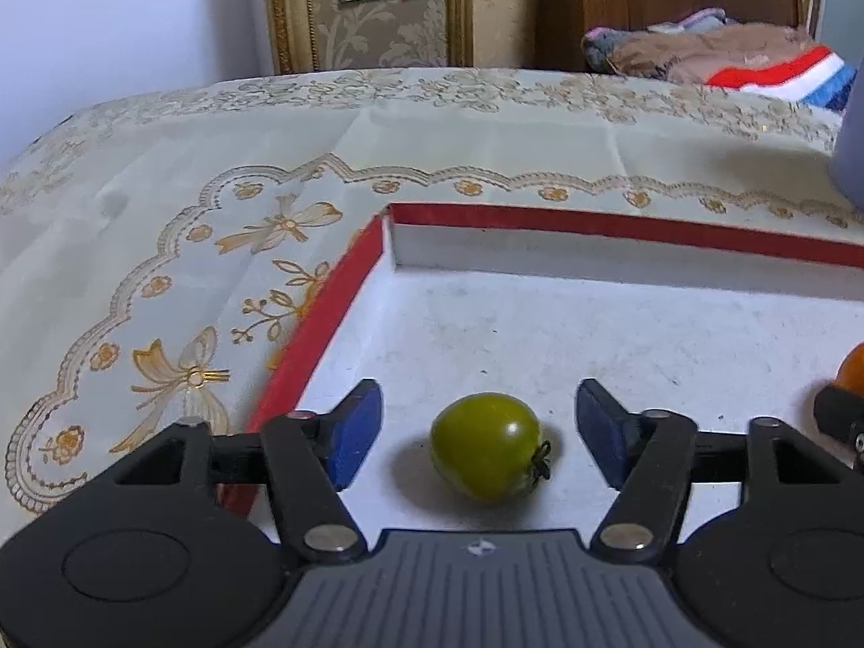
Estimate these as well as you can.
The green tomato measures 34 millimetres across.
